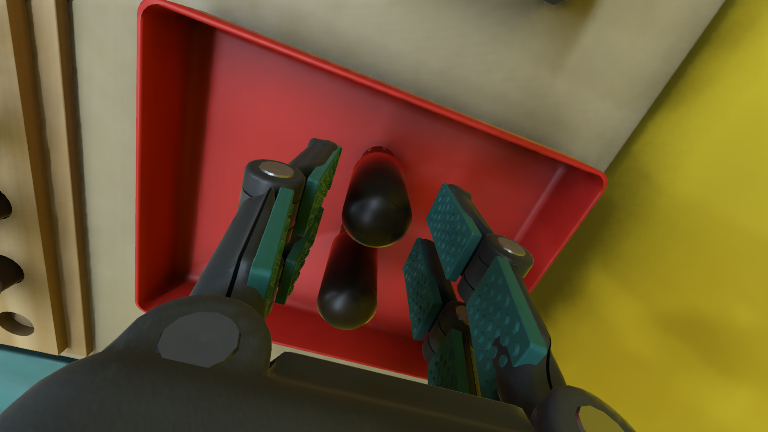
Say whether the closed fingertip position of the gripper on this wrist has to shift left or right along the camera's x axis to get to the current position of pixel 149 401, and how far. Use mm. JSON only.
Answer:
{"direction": "left", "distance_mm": 17}

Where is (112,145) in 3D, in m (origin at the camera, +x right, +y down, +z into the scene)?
(-0.187, -0.049, 0.212)

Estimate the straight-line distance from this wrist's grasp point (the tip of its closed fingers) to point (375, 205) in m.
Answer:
0.011

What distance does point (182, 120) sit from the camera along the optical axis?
0.648ft

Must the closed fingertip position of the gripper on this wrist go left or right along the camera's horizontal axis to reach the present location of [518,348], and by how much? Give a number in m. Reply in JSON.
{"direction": "right", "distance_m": 0.031}

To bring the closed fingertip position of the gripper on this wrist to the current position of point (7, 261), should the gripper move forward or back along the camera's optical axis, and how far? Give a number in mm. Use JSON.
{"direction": "forward", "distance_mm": 100}

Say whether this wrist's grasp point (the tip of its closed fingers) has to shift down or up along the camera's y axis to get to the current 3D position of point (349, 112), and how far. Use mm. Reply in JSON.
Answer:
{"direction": "up", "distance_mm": 74}

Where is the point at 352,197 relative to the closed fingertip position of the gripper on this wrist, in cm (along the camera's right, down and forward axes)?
(-1.0, -1.4, 0.5)

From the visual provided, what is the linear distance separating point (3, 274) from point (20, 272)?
0.035 feet

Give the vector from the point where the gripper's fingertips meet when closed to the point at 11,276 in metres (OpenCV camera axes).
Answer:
(-0.273, 0.039, 0.100)

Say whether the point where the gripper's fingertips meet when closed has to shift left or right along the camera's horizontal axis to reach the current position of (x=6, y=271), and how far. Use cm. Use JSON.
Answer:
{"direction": "left", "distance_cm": 27.4}

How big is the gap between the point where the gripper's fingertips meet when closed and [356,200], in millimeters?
16

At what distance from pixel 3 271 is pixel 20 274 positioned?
0.011 meters

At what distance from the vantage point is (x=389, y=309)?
0.274 meters

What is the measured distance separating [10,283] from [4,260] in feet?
0.058

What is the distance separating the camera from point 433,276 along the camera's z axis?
123 mm

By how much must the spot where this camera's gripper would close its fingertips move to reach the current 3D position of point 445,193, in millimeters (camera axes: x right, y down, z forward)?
(30, -16, 2)

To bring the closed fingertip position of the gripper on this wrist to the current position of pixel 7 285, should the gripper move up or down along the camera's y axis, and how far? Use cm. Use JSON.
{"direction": "down", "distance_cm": 4.5}

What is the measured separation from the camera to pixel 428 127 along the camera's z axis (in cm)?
20.5

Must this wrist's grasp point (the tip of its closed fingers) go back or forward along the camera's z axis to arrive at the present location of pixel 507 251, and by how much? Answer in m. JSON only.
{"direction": "back", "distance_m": 0.038}
